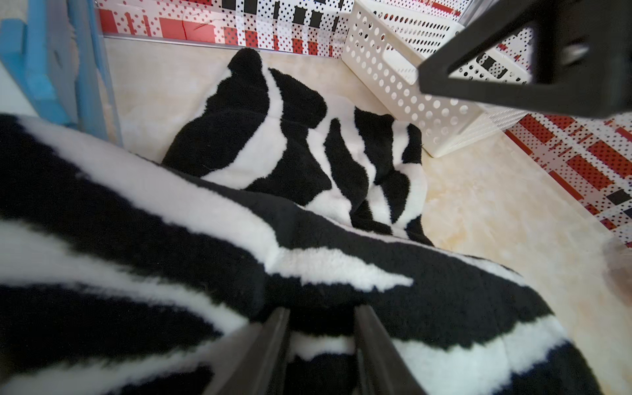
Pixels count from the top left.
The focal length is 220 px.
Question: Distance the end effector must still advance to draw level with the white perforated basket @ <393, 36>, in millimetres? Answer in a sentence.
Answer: In the gripper's forward direction, the gap from the tips to the white perforated basket @ <393, 36> measures 285 mm.

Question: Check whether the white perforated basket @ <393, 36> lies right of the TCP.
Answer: Yep

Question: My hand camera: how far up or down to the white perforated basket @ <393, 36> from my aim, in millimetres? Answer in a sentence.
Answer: In the end effector frame, the vertical misalignment between the approach axis and the white perforated basket @ <393, 36> is 131 mm up.

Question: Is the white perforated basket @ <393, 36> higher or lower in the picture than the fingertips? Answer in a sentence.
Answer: The white perforated basket @ <393, 36> is higher in the picture.

